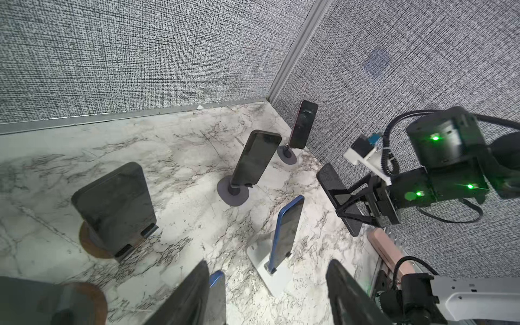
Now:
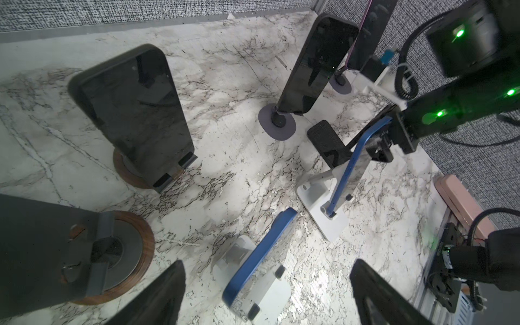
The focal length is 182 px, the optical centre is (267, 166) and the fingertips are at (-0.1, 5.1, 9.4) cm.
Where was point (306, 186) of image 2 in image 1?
[254, 246]
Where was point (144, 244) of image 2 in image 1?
[97, 314]
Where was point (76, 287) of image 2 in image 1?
out of view
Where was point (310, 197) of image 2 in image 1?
[257, 256]
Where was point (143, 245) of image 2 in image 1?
[96, 315]
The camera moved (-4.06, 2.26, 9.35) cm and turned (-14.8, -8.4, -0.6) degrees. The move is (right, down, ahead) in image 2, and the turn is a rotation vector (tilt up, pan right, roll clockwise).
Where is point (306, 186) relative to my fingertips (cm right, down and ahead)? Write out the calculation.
Match in image 1: (254, 246)
Lens distortion: small
Without the rotation = (254, 246) rotated by (14.8, 8.4, 0.6) degrees = (280, 195)
Disparity in x = 280 − 306 = -26 px
Pixels from centre = 280 − 267 = 13 px
Depth = (focal length × move right − pixels from centre × move ahead) / disparity = (182 × (-4.06) − 13 × 9.35) / (-26) = (-738.92 − 121.55) / (-26) = -860.47 / (-26) = 33.1 cm
Right of the camera ≈ 7.2 cm
Down from the camera ≈ 3.4 cm
From the fingertips = (right, down, depth) − fingertips = (7.2, 3.4, 33.1) − (-0.1, 5.1, 9.4) = (7.3, -1.7, 23.7) cm
Would closing now pinch that exact spot? no
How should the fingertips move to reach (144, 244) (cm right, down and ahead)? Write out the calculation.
Match in image 1: (97, 314)
Lens distortion: small, but non-square pixels can throw off triangulation
Depth by eye ≈ 22.5 cm
Right of the camera ≈ -15.3 cm
Down from the camera ≈ 9.0 cm
From the fingertips = (right, down, depth) − fingertips = (-15.3, 9.0, 22.5) − (-0.1, 5.1, 9.4) = (-15.2, 3.9, 13.1) cm
Would closing now pinch that exact spot? no
